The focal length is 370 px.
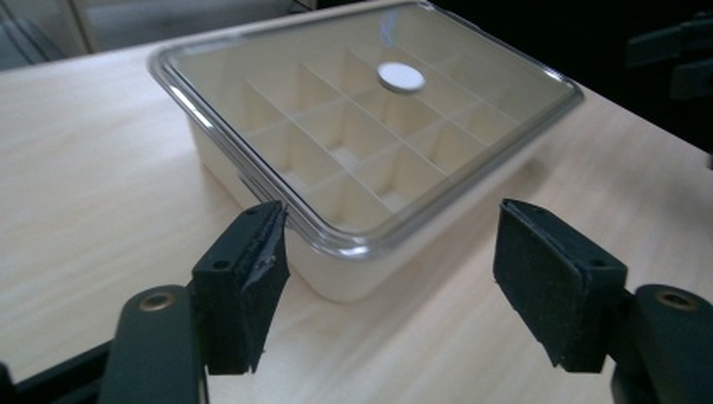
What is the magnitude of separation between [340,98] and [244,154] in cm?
13.2

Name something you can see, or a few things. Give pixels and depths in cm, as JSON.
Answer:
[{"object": "box", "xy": [353, 108], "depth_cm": 30.1}]

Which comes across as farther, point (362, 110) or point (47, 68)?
point (47, 68)

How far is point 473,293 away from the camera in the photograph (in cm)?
25.9

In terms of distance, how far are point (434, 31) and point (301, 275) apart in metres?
0.308

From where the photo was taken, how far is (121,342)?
0.189ft

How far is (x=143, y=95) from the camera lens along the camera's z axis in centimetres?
33.1

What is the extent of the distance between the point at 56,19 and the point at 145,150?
1.352 meters

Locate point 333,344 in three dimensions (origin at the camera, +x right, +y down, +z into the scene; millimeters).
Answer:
(-14, 85, 219)

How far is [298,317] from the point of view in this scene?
22.6 centimetres

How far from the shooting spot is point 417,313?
0.241m

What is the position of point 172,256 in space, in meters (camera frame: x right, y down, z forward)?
(-0.120, 0.035, 0.236)

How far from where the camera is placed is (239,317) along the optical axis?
0.070 m

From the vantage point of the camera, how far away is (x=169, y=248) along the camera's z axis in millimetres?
239

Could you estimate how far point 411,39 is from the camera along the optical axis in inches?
16.36

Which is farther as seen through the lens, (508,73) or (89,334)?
(508,73)

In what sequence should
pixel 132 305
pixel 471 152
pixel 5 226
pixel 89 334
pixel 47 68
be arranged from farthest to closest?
1. pixel 47 68
2. pixel 471 152
3. pixel 5 226
4. pixel 89 334
5. pixel 132 305
